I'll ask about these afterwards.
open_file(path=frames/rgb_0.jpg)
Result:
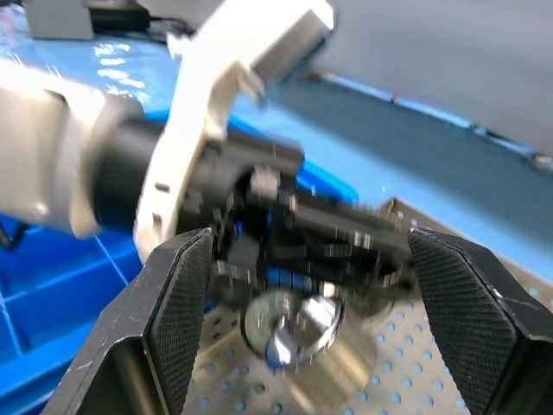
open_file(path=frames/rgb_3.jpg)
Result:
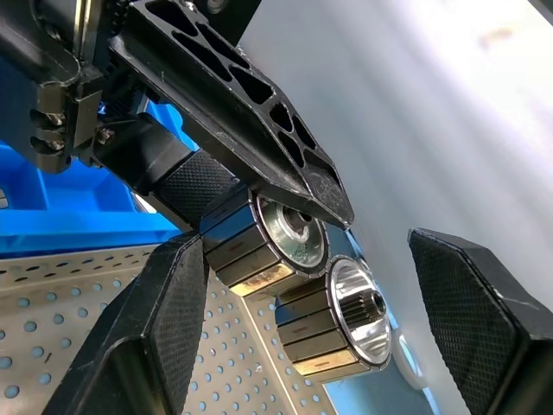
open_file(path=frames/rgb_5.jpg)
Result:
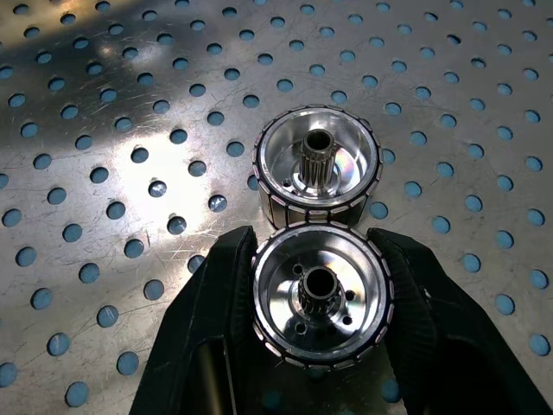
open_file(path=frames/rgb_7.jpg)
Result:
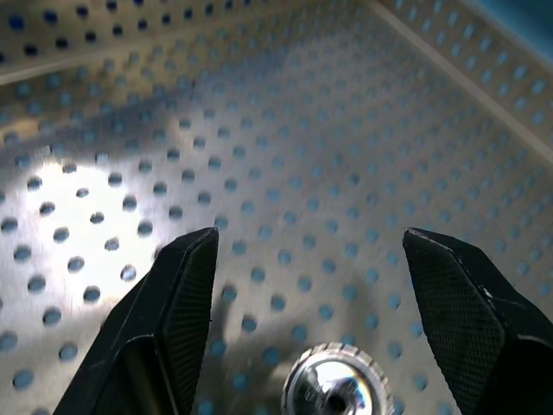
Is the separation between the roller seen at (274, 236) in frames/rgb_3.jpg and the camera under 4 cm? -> No
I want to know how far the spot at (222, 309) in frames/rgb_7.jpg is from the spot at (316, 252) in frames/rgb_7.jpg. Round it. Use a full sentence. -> The straight-line distance between the spot at (222, 309) in frames/rgb_7.jpg and the spot at (316, 252) in frames/rgb_7.jpg is 5 cm.
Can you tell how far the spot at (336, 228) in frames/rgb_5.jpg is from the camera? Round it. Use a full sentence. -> Along the camera's viewing axis, the spot at (336, 228) in frames/rgb_5.jpg is 9 cm out.
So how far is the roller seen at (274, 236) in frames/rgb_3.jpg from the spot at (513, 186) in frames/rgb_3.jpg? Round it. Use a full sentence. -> A string stretched from the roller seen at (274, 236) in frames/rgb_3.jpg to the spot at (513, 186) in frames/rgb_3.jpg would measure 52 cm.
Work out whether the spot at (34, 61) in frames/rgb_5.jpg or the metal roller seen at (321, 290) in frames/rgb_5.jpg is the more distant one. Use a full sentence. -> Given the spot at (34, 61) in frames/rgb_5.jpg and the metal roller seen at (321, 290) in frames/rgb_5.jpg, the farther one from the lens is the spot at (34, 61) in frames/rgb_5.jpg.
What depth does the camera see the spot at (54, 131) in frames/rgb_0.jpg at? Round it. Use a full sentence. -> From where the picture was taken, the spot at (54, 131) in frames/rgb_0.jpg is about 11 cm away.
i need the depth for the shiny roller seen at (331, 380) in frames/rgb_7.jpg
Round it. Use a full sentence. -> The shiny roller seen at (331, 380) in frames/rgb_7.jpg sits 13 cm from the camera.
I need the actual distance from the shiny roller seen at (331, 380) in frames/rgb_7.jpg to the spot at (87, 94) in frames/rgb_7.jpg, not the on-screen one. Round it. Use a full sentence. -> The estimated distance from the spot at (87, 94) in frames/rgb_7.jpg to the shiny roller seen at (331, 380) in frames/rgb_7.jpg is 19 cm.
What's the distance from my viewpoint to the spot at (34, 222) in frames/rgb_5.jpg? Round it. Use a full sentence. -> From the lens, the spot at (34, 222) in frames/rgb_5.jpg is about 11 cm away.
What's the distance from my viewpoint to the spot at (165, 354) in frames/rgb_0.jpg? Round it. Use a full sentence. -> Along the camera's viewing axis, the spot at (165, 354) in frames/rgb_0.jpg is 6 cm out.
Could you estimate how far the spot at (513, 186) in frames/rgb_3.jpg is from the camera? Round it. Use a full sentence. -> The spot at (513, 186) in frames/rgb_3.jpg is at a depth of 48 cm.
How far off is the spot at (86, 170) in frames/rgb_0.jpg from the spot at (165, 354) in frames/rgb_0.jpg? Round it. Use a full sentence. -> distance from the spot at (165, 354) in frames/rgb_0.jpg to the spot at (86, 170) in frames/rgb_0.jpg is roughly 8 cm
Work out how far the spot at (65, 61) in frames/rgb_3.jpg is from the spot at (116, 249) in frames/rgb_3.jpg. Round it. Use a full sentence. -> The 3D distance between the spot at (65, 61) in frames/rgb_3.jpg and the spot at (116, 249) in frames/rgb_3.jpg comes to 16 cm.
